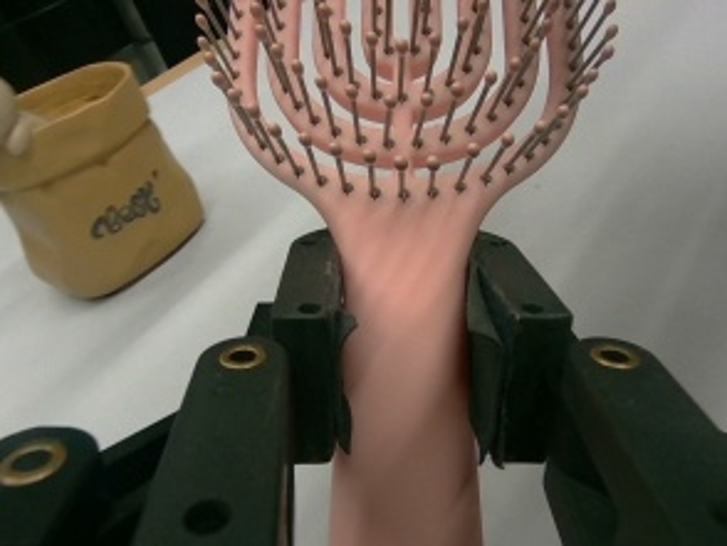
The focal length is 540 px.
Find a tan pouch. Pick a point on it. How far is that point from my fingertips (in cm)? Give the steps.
Where the fingertips would meet: pixel (387, 273), depth ≈ 10.8 cm
Tan pouch: pixel (95, 191), depth ≈ 22.0 cm
Forward = object depth - fingertip depth = 22.0 - 10.8 = 11.2 cm
Right of the fingertips ≈ -11.5 cm
Down from the fingertips ≈ -3.9 cm
Straight-line distance = sqrt(forward^2 + right^2 + down^2) = sqrt(11.2^2 + (-11.5)^2 + (-3.9)^2) = 16.5 cm
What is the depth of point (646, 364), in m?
0.07
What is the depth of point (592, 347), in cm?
7.8
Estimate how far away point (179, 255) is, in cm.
26.0
